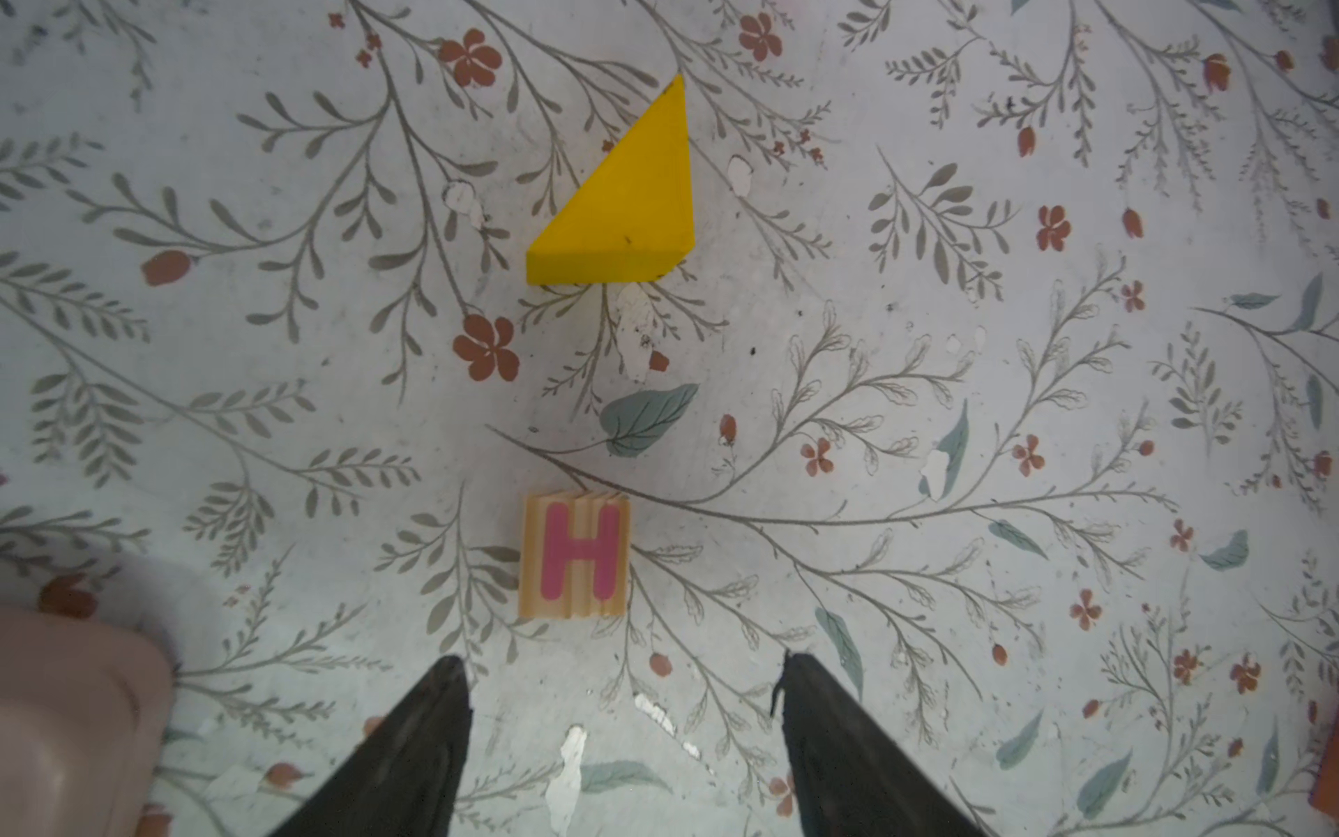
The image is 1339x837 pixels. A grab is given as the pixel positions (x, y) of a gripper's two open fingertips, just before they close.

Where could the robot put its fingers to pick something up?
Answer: [[561, 167], [696, 301]]

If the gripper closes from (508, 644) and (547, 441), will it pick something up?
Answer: Yes

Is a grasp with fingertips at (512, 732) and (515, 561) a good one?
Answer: No

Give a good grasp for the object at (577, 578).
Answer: [[478, 549], [659, 543]]

